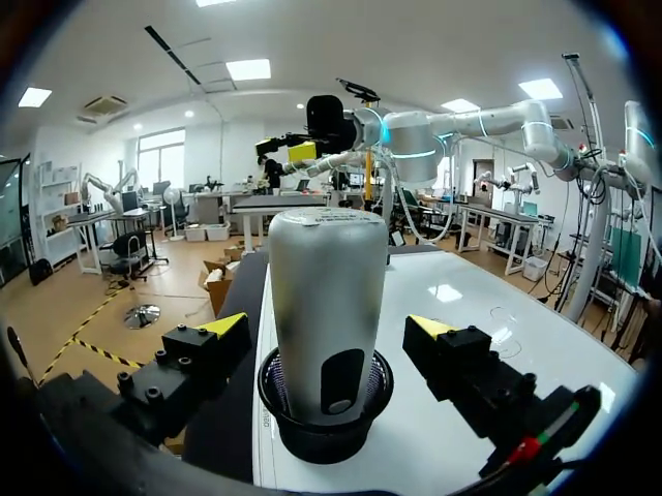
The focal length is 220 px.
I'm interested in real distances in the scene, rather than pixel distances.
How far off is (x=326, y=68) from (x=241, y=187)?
2658 millimetres

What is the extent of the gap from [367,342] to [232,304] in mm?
339

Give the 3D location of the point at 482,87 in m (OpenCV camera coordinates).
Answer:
(2.281, -2.309, 2.023)

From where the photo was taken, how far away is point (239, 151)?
451.8cm

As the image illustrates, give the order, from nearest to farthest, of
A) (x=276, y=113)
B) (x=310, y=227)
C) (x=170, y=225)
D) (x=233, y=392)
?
1. (x=310, y=227)
2. (x=233, y=392)
3. (x=170, y=225)
4. (x=276, y=113)

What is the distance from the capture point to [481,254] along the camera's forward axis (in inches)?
116.32

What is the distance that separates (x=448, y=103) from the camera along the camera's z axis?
9.842 ft

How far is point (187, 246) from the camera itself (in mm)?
2979

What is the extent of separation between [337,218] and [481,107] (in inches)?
176.68

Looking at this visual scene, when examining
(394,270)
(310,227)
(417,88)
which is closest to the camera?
(310,227)

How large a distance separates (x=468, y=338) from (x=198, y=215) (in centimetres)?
425.4

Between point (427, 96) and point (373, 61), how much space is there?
143.4 cm

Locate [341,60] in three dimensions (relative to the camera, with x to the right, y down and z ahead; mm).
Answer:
(160, -2397, 2149)

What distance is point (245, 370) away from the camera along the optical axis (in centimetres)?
21.4

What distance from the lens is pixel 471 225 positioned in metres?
4.893

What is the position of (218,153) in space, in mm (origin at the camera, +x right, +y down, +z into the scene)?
(-2642, -2106, 4430)

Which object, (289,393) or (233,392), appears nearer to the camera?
(289,393)

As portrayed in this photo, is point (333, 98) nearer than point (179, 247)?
Yes

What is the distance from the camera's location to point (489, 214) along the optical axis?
7.700 feet

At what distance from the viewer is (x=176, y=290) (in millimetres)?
1728

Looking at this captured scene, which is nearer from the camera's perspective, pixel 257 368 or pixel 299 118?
pixel 257 368

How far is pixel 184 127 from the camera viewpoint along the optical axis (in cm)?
403.3

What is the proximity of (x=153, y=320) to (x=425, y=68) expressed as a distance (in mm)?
4091
